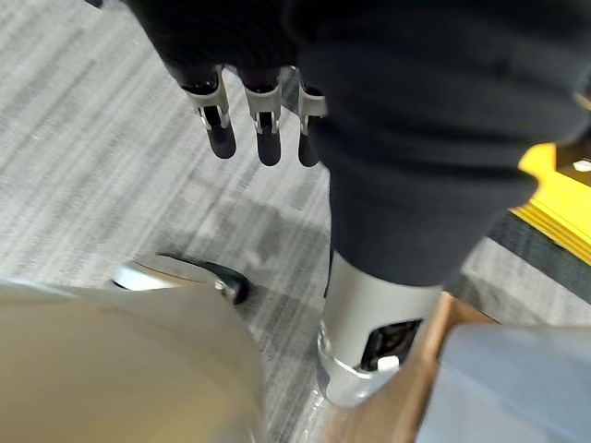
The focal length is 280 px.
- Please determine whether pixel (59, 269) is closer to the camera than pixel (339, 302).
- nope
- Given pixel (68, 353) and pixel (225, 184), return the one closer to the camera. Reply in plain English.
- Looks like pixel (68, 353).
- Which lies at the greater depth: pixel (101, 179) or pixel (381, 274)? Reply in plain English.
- Pixel (101, 179), I'd say.
